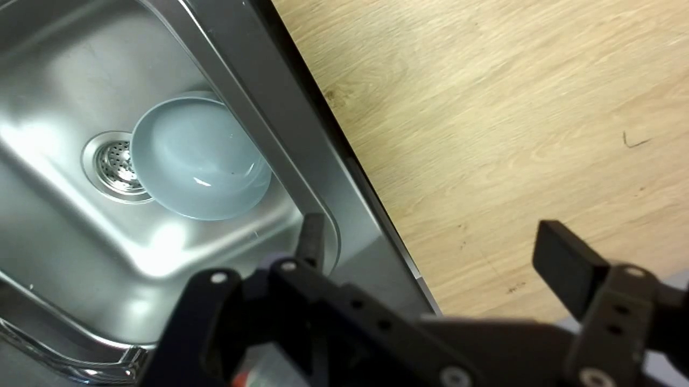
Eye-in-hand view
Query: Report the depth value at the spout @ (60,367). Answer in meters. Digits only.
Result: 0.422
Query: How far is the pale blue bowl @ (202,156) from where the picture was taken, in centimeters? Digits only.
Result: 60.1
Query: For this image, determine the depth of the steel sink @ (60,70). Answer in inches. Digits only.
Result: 20.2
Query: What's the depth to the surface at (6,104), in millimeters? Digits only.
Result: 516
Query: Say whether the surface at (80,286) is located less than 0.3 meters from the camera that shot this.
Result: No.
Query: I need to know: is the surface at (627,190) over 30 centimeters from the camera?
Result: Yes.
